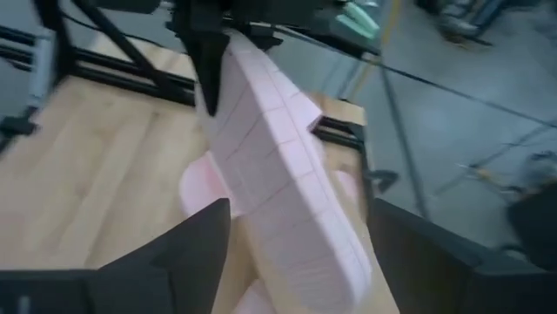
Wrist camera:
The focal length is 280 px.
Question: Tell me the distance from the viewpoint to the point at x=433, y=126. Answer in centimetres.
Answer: 256.2 cm

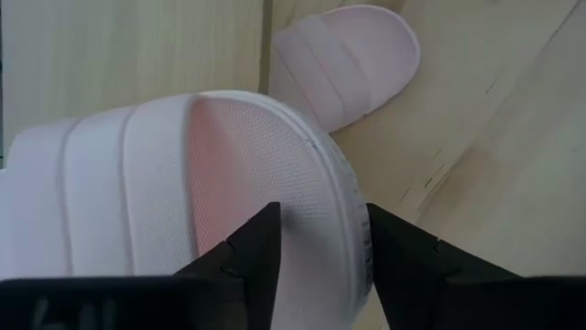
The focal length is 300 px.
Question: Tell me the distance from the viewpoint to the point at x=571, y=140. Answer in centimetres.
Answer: 22.7 cm

